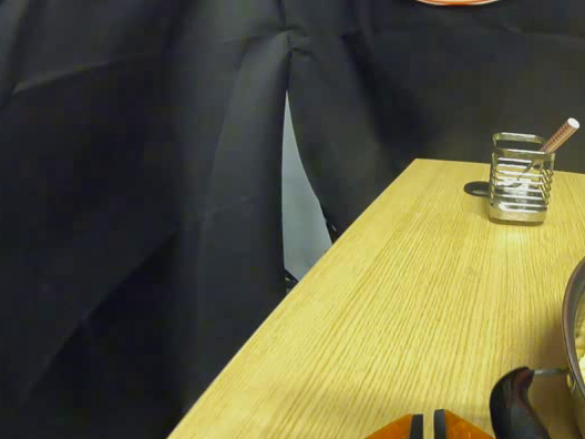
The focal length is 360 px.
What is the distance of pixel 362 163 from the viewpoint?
2.614ft

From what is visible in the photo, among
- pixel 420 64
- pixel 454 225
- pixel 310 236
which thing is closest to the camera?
pixel 454 225

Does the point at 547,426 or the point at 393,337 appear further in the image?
the point at 393,337

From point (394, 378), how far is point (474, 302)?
0.358ft

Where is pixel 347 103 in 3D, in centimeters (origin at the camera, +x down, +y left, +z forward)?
(-29.0, -10.4, 74.5)

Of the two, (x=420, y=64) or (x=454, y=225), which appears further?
(x=420, y=64)

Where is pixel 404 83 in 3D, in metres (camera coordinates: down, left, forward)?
(-0.330, -0.213, 0.675)

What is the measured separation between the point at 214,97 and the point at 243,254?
0.357 meters

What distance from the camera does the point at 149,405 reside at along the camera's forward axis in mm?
630

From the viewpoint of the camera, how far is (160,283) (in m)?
0.638

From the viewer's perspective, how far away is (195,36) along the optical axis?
57.8 cm

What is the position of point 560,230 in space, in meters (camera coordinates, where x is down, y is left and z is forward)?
(0.010, -0.314, 0.334)

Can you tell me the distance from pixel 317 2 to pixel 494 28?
37.7cm

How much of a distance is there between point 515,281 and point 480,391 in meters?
0.145

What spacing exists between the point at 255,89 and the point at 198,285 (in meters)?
0.443

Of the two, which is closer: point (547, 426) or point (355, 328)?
point (547, 426)

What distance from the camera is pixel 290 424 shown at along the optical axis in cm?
18.9

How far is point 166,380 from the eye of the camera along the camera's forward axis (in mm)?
662

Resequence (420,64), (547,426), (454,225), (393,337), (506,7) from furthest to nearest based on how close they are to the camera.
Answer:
(420,64) → (506,7) → (454,225) → (393,337) → (547,426)

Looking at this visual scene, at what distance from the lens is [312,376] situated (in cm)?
22.4

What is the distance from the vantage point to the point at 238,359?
253 mm

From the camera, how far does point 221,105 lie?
2.131 ft

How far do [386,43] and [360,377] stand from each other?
70.7 cm
